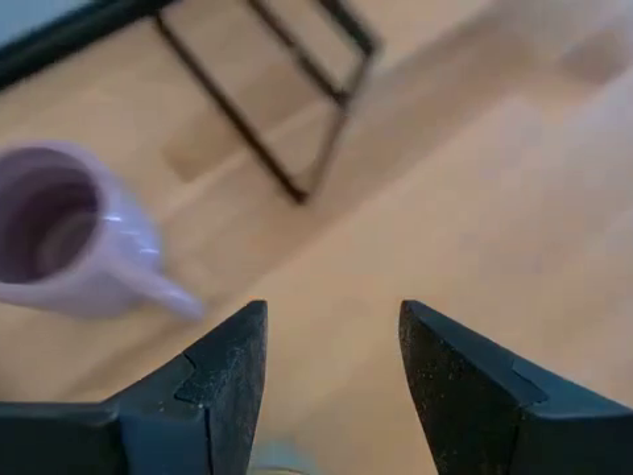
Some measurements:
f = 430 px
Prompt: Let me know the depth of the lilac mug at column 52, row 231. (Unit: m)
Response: About 0.277 m.

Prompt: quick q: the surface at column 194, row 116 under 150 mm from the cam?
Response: Nope.

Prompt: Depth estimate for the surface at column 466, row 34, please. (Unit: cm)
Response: About 40.7 cm.

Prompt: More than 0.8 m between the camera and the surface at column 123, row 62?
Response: Nope.

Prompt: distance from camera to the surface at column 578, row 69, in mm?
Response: About 418 mm.

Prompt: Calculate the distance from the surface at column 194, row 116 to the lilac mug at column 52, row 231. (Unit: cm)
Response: About 13.9 cm.

